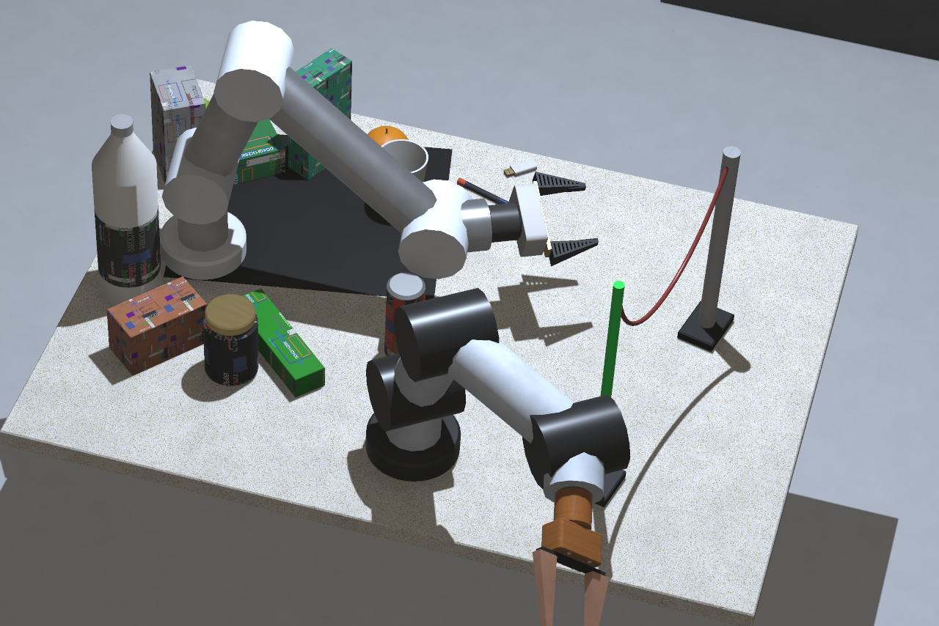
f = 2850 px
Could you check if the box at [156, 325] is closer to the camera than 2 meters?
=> no
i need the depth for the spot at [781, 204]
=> 5.16 meters
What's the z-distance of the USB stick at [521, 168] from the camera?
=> 4.24 meters
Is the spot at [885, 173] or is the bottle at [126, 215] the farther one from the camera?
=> the spot at [885, 173]
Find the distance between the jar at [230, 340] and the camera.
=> 3.84 meters
